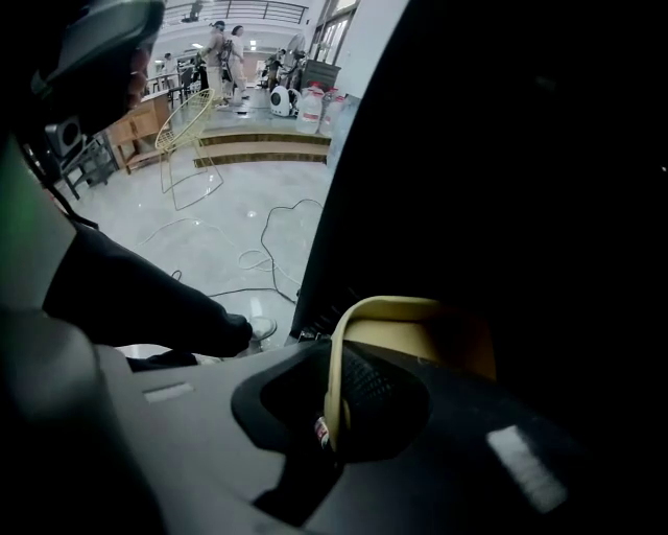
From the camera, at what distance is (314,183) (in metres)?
1.381

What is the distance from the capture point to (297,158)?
1.504 meters

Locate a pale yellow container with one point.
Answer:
(418, 319)

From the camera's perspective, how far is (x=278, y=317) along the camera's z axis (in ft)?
2.398

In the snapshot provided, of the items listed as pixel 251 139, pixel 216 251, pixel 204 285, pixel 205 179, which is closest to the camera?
pixel 204 285

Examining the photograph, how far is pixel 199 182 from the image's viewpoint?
3.327ft

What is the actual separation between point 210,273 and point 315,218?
782 mm

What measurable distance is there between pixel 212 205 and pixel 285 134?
48.90 inches

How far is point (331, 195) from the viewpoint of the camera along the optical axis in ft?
0.309

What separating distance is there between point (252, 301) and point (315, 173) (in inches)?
53.41

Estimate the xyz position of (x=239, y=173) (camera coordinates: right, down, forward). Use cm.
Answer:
(-87.7, -82.1, 118.7)

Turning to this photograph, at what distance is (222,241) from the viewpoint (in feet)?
2.754

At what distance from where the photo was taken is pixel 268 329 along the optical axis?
0.667 metres

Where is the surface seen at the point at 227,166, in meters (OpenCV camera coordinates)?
(-1.051, -0.940, 1.195)

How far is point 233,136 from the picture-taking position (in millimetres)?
1246

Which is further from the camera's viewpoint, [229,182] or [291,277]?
[229,182]

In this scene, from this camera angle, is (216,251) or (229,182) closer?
(216,251)

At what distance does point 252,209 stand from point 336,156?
1027 mm
